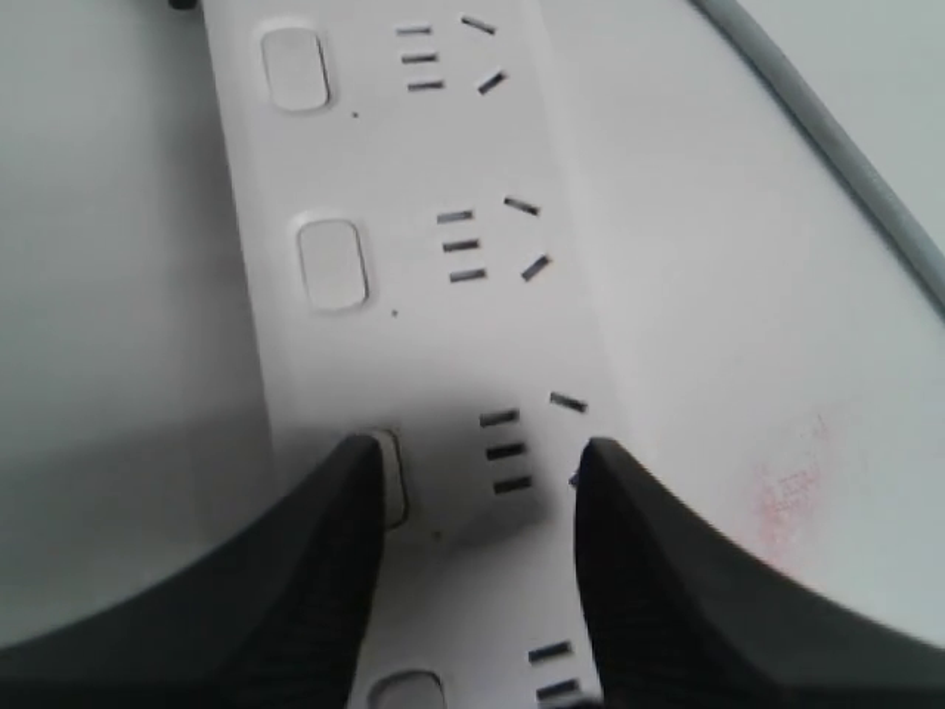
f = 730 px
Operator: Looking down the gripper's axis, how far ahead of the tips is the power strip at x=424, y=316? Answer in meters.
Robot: 0.029 m.
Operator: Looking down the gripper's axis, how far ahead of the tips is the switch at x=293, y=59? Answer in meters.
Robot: 0.053 m.
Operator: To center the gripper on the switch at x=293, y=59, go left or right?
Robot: Left.
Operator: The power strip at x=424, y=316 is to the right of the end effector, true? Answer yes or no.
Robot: No.
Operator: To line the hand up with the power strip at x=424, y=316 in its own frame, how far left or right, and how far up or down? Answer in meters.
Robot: 0.010 m left / 0.027 m up.
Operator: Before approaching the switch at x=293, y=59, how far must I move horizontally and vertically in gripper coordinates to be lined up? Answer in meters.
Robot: 0.036 m left / 0.072 m up.
